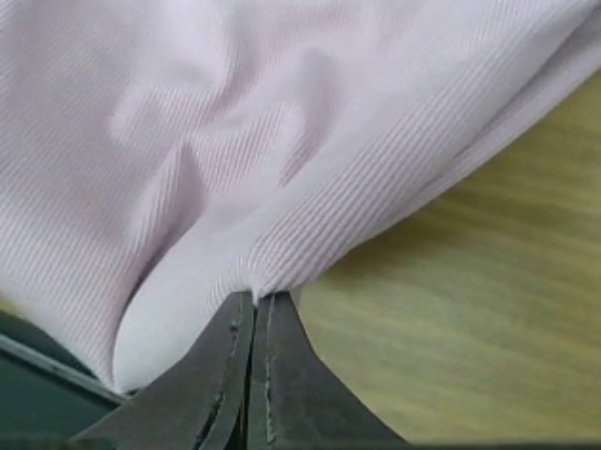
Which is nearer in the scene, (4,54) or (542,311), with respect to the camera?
(4,54)

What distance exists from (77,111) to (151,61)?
0.038m

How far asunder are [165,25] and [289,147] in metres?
0.070

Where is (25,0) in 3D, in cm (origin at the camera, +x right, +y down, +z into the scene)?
(-9.1, -7.4, 24.6)

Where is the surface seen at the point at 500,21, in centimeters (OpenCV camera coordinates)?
(5.6, -5.7, 21.2)

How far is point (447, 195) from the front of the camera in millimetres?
269

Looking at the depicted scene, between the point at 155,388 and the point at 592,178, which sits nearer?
the point at 155,388

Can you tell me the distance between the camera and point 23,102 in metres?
0.229

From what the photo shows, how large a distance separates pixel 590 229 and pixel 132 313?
15.1 cm

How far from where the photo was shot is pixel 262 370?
10.2 centimetres

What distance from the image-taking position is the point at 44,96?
0.237 meters

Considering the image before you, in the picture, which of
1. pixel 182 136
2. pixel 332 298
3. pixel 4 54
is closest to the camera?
pixel 4 54

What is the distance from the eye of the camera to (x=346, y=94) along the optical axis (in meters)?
0.249

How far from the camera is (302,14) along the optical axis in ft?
0.853

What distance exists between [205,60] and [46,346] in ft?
0.553

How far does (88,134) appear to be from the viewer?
0.240 meters

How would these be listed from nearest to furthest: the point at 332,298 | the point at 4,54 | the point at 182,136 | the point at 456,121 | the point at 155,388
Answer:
the point at 155,388, the point at 456,121, the point at 4,54, the point at 182,136, the point at 332,298

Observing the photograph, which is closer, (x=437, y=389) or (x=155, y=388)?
(x=155, y=388)

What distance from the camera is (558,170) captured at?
9.97 inches

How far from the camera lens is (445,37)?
227 mm

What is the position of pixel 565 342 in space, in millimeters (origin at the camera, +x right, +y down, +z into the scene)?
(89, 39, 255)

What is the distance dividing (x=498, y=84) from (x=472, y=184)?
6.3 cm
